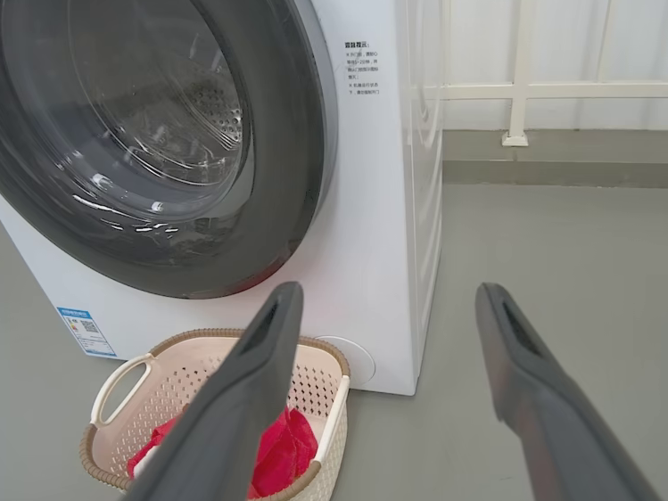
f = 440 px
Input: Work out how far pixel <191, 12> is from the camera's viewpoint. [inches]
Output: About 16.3 inches.
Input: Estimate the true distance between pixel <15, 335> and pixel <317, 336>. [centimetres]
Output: About 68.0 centimetres apart.
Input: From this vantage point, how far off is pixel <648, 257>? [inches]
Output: Estimated at 31.7 inches.
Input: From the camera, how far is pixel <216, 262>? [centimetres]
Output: I'd say 50.4 centimetres.
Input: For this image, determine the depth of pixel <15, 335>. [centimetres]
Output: Estimated at 91.1 centimetres.
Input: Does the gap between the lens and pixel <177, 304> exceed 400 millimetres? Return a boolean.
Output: True
